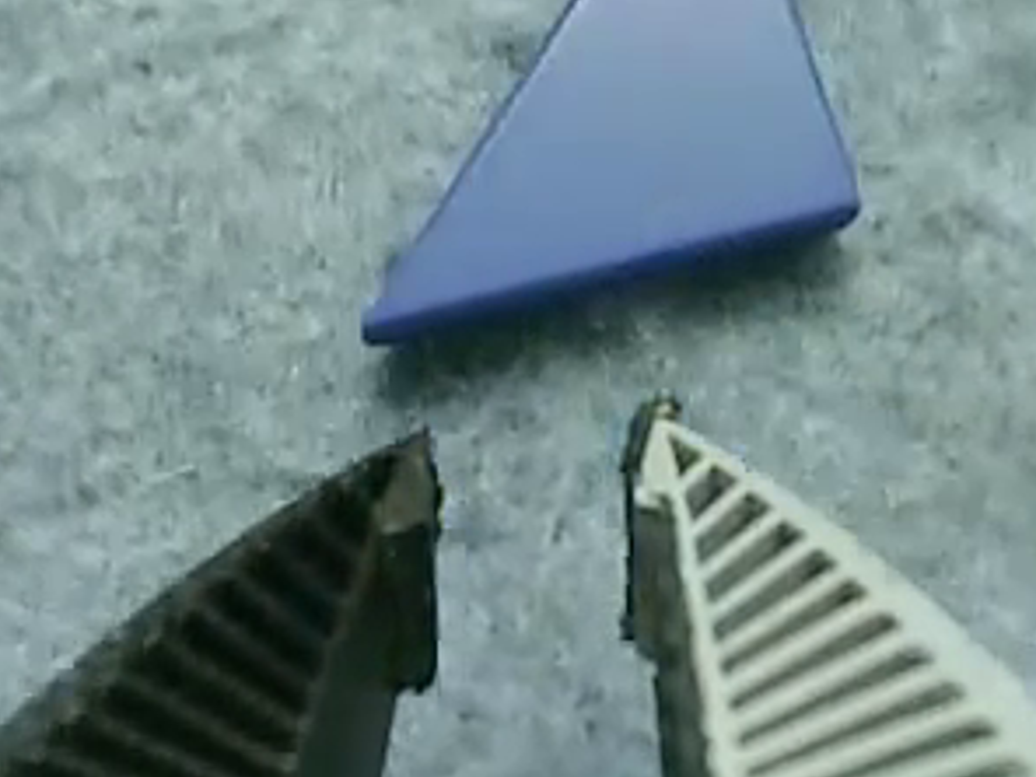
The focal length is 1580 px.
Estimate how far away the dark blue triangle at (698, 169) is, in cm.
14.4
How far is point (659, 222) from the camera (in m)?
0.143
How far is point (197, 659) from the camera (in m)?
0.100
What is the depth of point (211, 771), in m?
0.092
